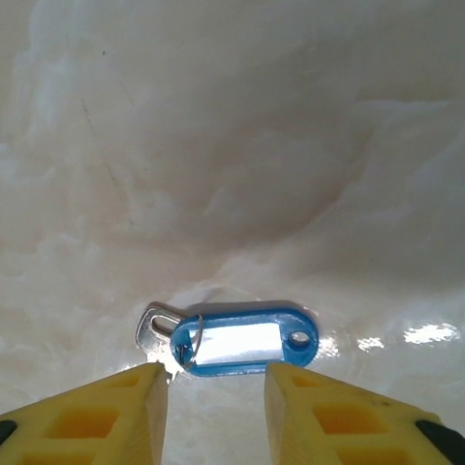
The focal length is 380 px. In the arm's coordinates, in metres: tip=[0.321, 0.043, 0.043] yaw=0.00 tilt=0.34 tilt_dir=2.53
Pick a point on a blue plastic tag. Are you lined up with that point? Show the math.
Blue plastic tag: at (243, 341)
Where the gripper would land: (244, 320)
Gap right in the image ≈ 0.000 m
Gap up in the image ≈ -0.008 m
Image right, in the arm's axes = (cos(yaw), sin(yaw)) = (cos(0.00), sin(0.00)) = (1.000, 0.000)
Image up, in the arm's axes = (-sin(yaw), cos(yaw)) = (0.000, 1.000)
Move = gap right * image right + gap up * image up = 0.000 * (1.000, 0.000) + (-0.008) * (0.000, 1.000) = (0.000, -0.008) m
Target = tip + move = (0.321, 0.043) + (0.000, -0.008) = (0.321, 0.035) m
Length of the move = sqrt(0.000^2 + (-0.008)^2) = 0.008 m
Lined up (within 0.02 m)? 0.008 < 0.02, so yes
